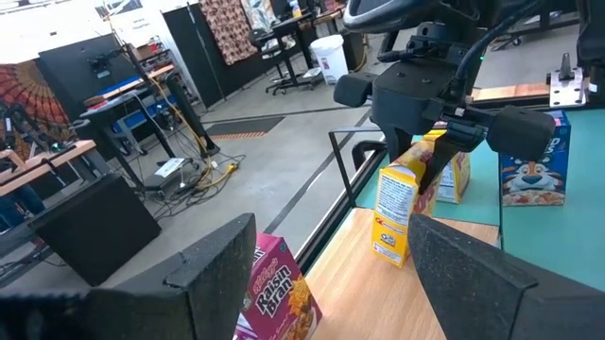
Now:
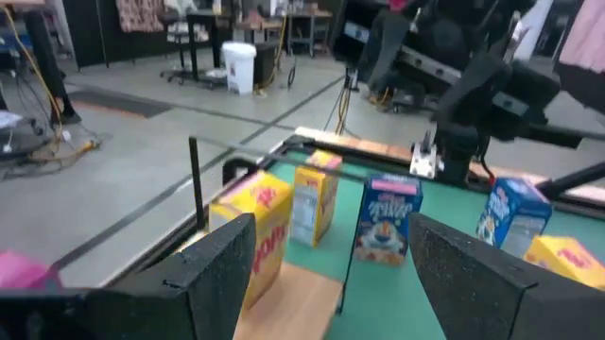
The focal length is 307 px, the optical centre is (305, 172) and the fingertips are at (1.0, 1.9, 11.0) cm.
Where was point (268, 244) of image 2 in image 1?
[420, 199]
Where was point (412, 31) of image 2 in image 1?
out of view
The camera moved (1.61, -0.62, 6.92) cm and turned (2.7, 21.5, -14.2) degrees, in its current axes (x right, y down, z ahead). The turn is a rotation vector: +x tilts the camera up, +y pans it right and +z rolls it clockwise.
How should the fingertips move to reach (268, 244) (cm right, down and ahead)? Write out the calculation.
In image 1: (420, 199)
Lens distortion: small
With the camera's turn undone = (420, 199) rotated by (-2.7, -21.5, 14.2) degrees = (290, 224)
Shift in x = 290 - 268 = 22 px
Pixels from centre = 290 - 305 = -15 px
Depth = (focal length * move right - pixels from centre * move ahead) / shift = (307 * 1.61 - (-15) * 6.92) / 22 = (494.27 - (-103.8)) / 22 = 598.07 / 22 = 27.2 cm
Right of the camera = (x - centre x) * depth / focal length = (268 - 305) * 27.2 / 307 = -3.3 cm
Down from the camera = (y - centre y) * depth / focal length = (244 - 172) * 27.2 / 307 = 6.4 cm
Offset = (right, down, depth) - fingertips = (-3.3, 6.4, 27.2) - (1.0, 1.9, 11.0) = (-4.3, 4.5, 16.2) cm
Between the fingers? no
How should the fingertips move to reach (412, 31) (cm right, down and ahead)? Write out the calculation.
In image 1: out of view, so can't triangulate
Depth by eye: about 26.1 cm
Right of the camera: about 9.2 cm
Down from the camera: about -12.1 cm
Offset = (right, down, depth) - fingertips = (9.2, -12.1, 26.1) - (1.0, 1.9, 11.0) = (8.2, -14.0, 15.1) cm
Between the fingers? no
